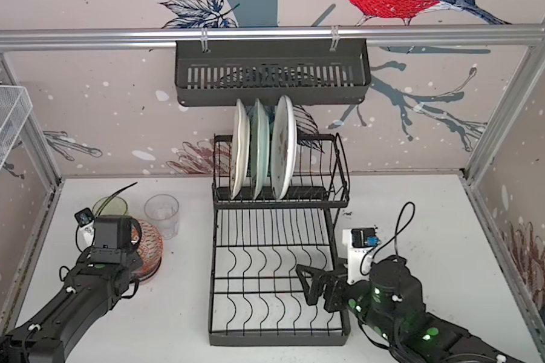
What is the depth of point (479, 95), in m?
1.08
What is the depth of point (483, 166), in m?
1.22
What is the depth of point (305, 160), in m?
1.19
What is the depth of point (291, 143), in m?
0.78
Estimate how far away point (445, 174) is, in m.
1.25
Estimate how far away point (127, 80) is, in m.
1.06
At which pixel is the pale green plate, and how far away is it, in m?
(259, 134), 0.780 m
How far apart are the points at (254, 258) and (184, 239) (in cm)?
19.5
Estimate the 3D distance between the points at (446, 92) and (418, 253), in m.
0.40
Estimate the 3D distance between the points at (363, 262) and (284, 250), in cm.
37.4
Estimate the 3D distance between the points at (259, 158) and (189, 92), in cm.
26.7
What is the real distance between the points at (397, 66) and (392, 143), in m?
0.24
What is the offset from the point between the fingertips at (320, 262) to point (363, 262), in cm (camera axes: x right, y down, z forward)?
4.4, -1.4, -13.2
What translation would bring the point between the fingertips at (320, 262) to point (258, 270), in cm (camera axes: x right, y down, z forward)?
-10.7, 4.1, 19.1
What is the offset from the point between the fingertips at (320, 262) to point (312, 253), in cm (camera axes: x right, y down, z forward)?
2.2, 0.4, 22.2
